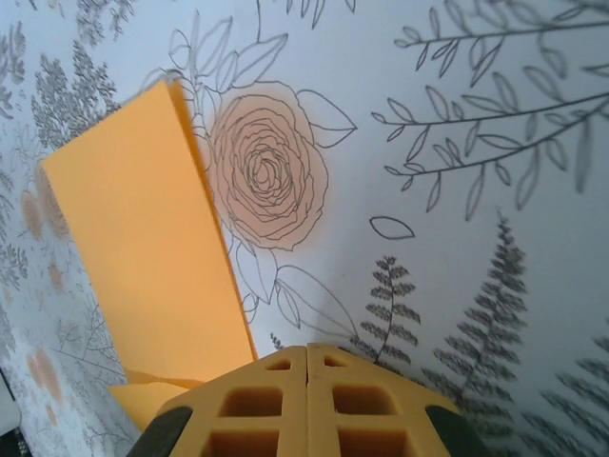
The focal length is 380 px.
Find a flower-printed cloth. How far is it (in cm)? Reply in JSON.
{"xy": [406, 161], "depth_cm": 6.8}
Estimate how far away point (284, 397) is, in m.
0.067
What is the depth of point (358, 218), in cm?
7.8
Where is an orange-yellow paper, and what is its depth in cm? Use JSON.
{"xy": [127, 181], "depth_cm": 13.1}
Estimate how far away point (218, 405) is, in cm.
6.5
